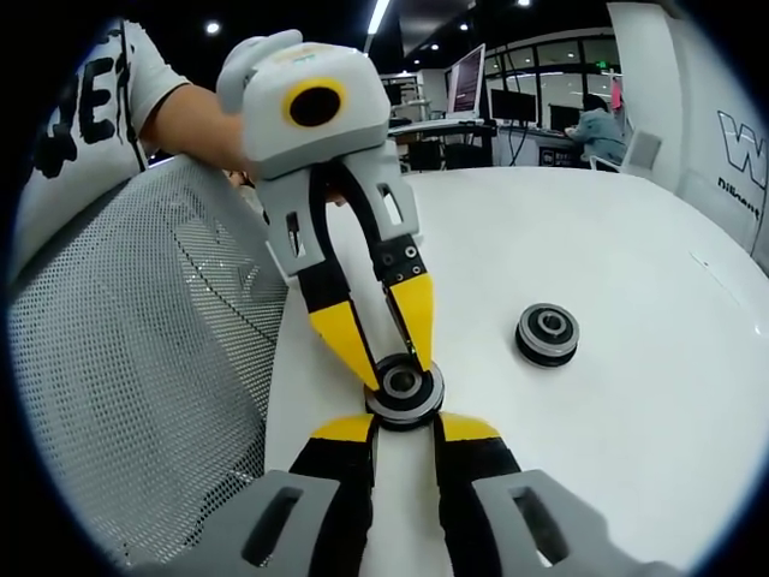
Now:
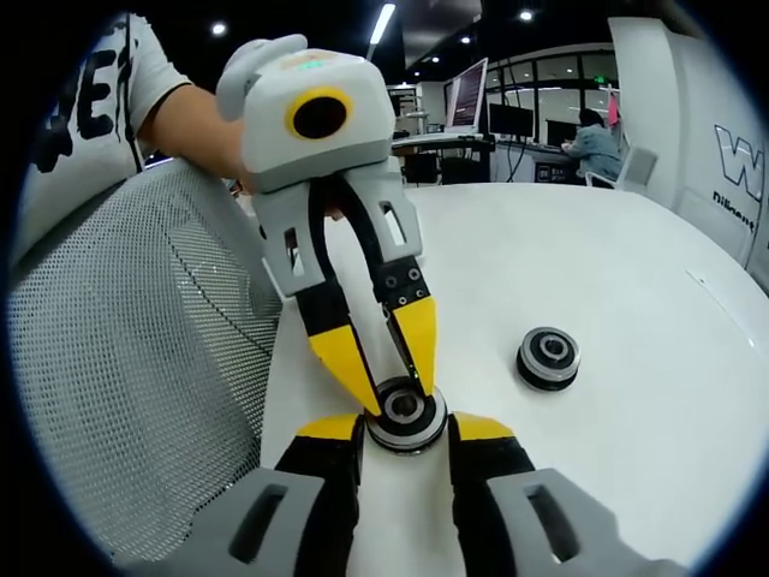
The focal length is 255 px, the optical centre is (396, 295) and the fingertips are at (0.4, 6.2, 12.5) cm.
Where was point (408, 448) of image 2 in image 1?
[406, 423]
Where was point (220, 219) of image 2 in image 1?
[224, 211]
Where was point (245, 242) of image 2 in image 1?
[249, 231]
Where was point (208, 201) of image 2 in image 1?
[212, 194]
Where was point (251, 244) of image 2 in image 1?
[255, 233]
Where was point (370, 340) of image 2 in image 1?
[372, 319]
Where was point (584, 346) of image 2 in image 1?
[583, 324]
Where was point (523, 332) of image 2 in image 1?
[521, 308]
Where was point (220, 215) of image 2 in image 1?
[224, 207]
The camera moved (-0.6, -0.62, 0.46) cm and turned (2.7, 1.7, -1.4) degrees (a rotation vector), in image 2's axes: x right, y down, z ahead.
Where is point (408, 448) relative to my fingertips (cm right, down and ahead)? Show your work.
Match in image 1: (406, 423)
Lens distortion: too large to triangulate
Depth by eye ~ 10.5 cm
Right of the camera ~ 0.6 cm
Down from the camera ~ 7.2 cm
Offset = (right, down, depth) - fingertips = (0.6, 7.2, 10.5) - (0.4, 6.2, 12.5) = (0.2, 1.0, -2.0) cm
Is that point where the fingertips would close? maybe
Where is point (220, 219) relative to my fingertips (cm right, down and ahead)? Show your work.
Match in image 1: (224, 211)
Lens distortion: too large to triangulate
Depth by eye ~ 19.7 cm
Right of the camera ~ -17.1 cm
Down from the camera ~ -7.4 cm
Offset = (right, down, depth) - fingertips = (-17.1, -7.4, 19.7) - (0.4, 6.2, 12.5) = (-17.5, -13.6, 7.2) cm
Is that point where the fingertips would close? no
